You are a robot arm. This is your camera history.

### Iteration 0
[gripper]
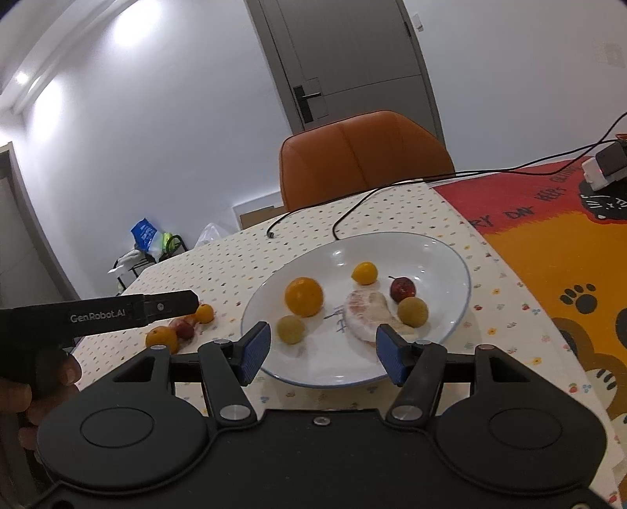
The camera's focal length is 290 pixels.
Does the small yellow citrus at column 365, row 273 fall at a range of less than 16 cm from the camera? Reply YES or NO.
NO
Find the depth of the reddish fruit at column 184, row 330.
32.1 cm.
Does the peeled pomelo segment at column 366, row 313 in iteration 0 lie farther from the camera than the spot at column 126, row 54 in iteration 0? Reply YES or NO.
NO

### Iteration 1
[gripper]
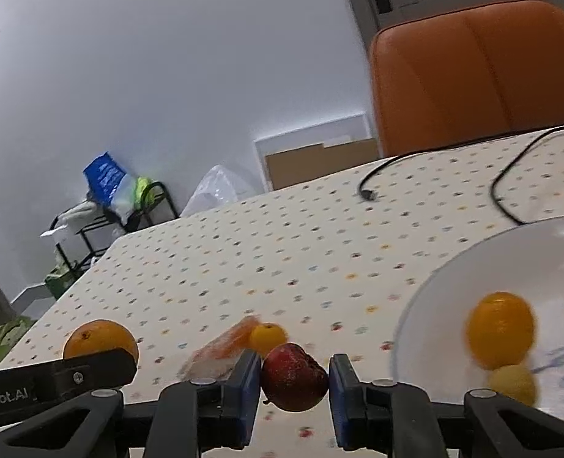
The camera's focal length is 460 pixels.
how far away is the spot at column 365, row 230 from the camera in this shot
Close to 40.7 cm.

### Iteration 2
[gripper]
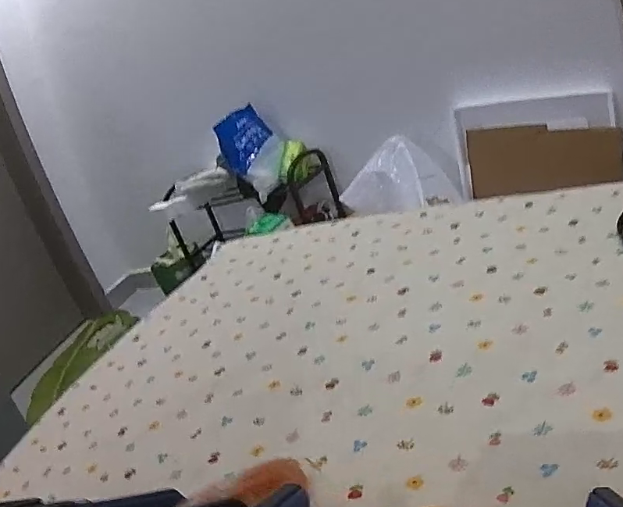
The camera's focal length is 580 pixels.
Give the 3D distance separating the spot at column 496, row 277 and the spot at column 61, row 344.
About 274.2 cm apart.
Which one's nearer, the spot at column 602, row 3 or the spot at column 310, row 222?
Pretty sure it's the spot at column 602, row 3.
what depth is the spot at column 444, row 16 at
Looks like 151.8 cm.
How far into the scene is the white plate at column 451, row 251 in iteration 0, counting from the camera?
25.1 cm, roughly.
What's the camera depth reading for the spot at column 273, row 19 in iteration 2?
177.9 cm, roughly.
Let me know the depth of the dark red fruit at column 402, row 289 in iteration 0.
Maybe 25.5 cm.
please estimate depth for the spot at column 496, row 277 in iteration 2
It's roughly 33.4 cm from the lens.
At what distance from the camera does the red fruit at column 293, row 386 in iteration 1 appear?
Roughly 12.5 cm.
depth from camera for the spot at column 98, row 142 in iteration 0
About 156.6 cm from the camera.
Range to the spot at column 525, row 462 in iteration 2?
20.2 cm, roughly.
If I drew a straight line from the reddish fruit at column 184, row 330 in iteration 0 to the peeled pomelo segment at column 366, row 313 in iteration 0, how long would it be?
Estimated: 22.3 cm.
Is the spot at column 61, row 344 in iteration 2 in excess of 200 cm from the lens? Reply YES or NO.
YES
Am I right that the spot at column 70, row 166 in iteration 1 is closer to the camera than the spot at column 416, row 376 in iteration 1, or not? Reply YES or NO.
NO
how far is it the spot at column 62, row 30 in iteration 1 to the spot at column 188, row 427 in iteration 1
That's roughly 215.7 cm.
